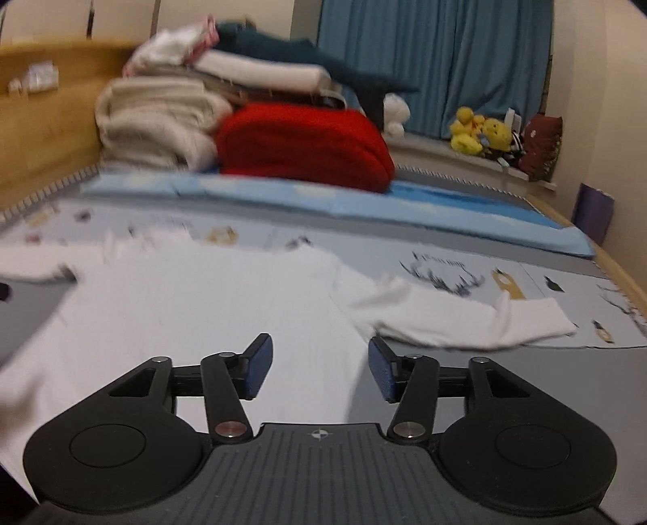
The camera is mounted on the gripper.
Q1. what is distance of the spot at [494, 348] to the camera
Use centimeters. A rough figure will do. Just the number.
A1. 40

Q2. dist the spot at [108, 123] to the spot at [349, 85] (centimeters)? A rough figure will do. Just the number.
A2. 94

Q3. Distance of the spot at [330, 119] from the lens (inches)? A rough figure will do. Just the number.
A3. 33

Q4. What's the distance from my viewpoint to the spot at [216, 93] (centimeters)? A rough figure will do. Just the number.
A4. 88

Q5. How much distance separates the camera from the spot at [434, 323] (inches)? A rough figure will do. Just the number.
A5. 17

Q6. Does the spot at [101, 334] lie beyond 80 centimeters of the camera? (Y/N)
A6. N.

